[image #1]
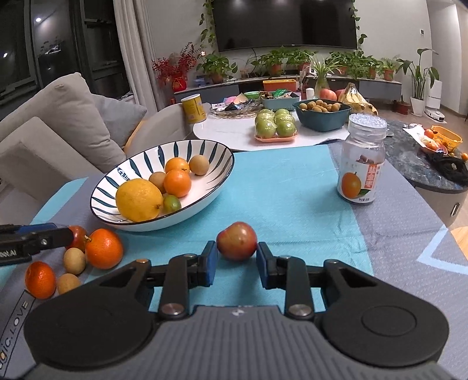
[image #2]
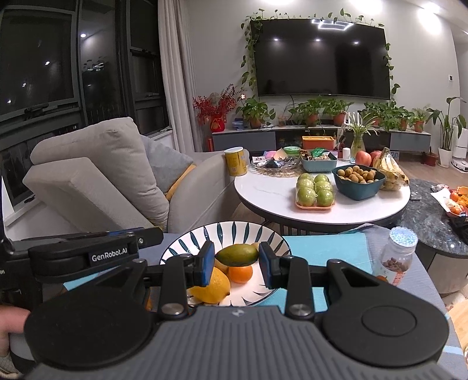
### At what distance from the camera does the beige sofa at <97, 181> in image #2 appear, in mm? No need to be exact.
450 mm.

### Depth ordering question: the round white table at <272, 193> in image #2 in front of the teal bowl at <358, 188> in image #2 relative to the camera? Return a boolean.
False

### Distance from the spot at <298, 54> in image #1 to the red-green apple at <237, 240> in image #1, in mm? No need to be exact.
2414 mm.

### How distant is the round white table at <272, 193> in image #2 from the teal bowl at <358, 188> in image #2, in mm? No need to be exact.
309 mm.

